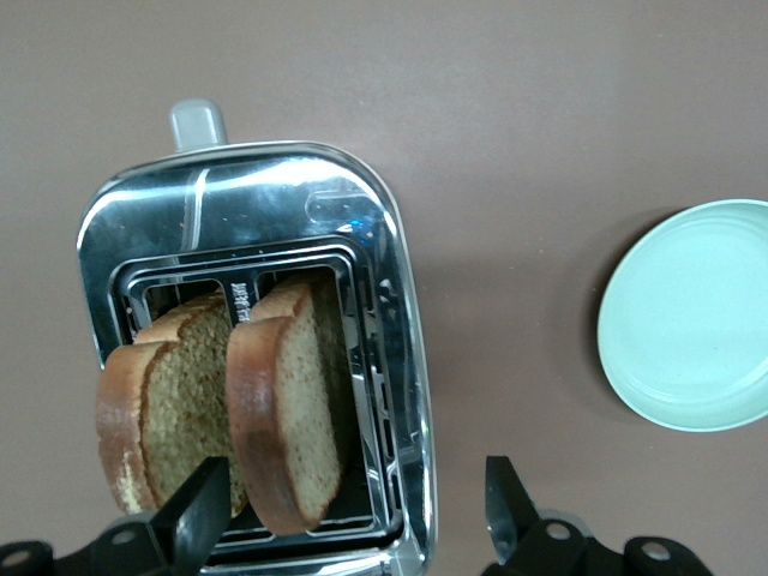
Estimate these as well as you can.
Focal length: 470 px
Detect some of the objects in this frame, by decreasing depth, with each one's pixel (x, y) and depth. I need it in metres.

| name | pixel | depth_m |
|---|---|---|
| mint green plate | [683, 322] | 0.395 |
| silver metal toaster | [211, 214] | 0.199 |
| bread slice | [293, 424] | 0.187 |
| bread slice | [161, 412] | 0.187 |

